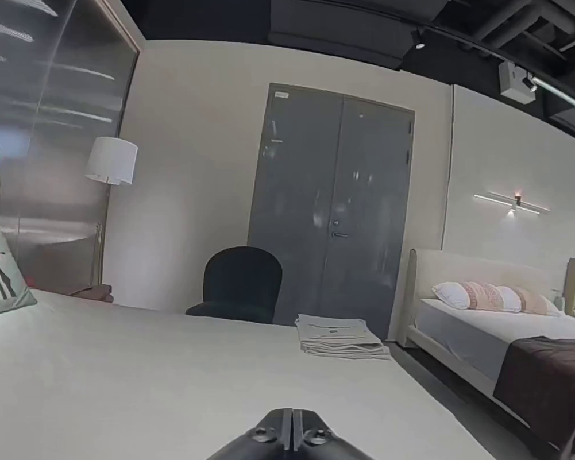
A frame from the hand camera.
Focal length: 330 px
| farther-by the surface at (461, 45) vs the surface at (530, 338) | 1.67 m. |
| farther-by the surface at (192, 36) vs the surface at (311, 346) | 1.86 m. |
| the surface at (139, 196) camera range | 2.77 m. |
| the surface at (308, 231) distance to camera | 2.93 m. |
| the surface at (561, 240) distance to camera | 3.10 m. |
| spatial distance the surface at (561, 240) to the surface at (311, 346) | 3.90 m. |
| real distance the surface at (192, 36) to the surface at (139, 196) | 1.70 m. |
